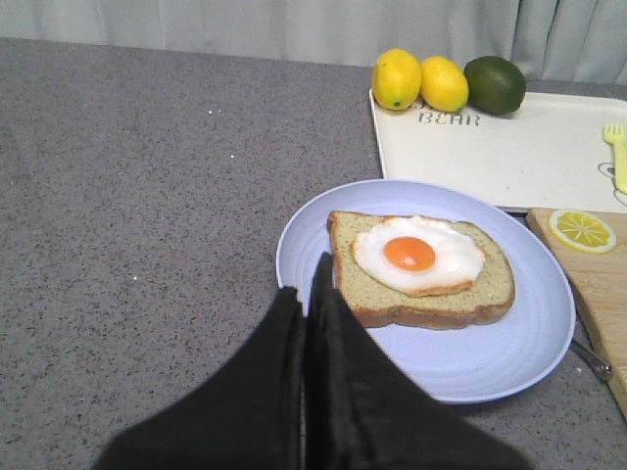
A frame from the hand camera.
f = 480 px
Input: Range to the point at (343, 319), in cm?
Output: 10.2 cm
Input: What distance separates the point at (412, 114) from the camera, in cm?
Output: 63.1 cm
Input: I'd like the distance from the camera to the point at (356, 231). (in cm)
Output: 41.1 cm
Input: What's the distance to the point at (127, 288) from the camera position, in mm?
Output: 377 mm
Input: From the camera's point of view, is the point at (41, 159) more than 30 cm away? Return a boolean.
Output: true
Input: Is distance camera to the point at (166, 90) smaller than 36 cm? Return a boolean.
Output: false
